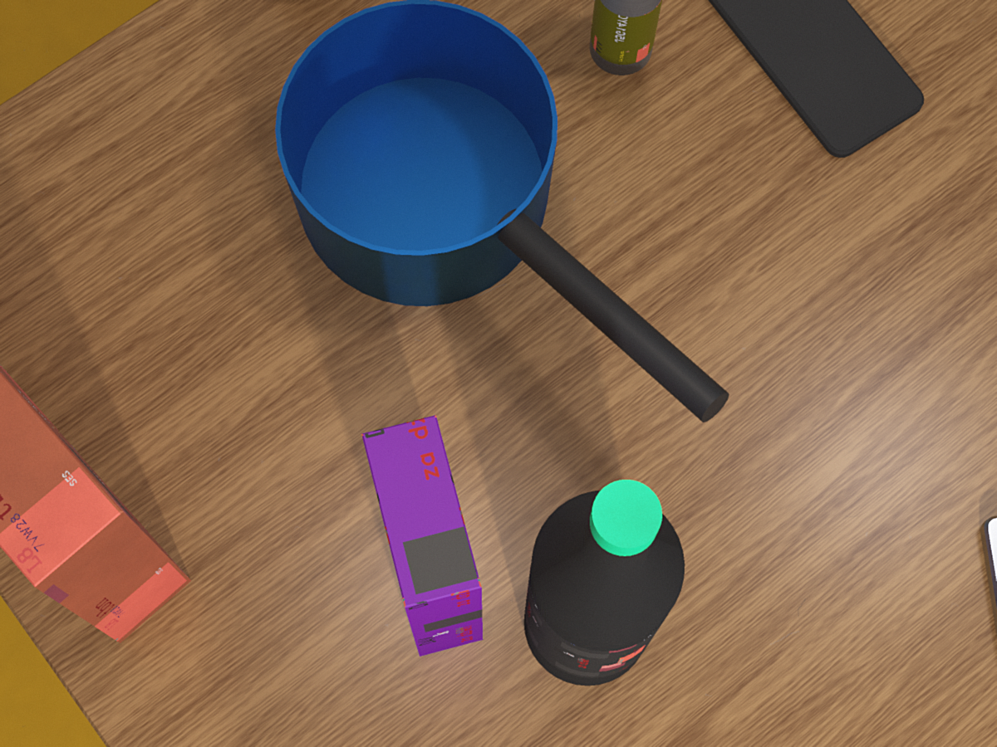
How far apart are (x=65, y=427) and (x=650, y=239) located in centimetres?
39.2

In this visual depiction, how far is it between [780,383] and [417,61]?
317 millimetres

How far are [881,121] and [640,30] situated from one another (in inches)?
6.91

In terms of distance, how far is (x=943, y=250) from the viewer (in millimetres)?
1053

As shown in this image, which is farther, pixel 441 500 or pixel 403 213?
pixel 403 213

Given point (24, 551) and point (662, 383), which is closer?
point (24, 551)

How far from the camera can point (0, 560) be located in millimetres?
988

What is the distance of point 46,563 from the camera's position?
2.599 ft

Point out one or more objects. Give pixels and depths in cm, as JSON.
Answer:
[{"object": "pot", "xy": [444, 171], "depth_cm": 106.3}, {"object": "box", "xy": [426, 534], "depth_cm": 81.0}]

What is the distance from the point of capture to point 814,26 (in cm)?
109.3

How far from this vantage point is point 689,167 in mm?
1070

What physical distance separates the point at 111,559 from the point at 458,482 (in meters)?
0.241

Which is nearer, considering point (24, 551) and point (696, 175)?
point (24, 551)

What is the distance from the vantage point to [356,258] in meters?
0.977

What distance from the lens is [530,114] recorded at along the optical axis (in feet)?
3.427

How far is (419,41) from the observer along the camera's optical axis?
1.039 meters

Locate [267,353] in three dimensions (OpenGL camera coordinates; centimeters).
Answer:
(-14.7, 1.2, -102.9)

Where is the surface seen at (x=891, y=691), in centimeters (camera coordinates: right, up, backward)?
(23.5, -19.0, -96.7)
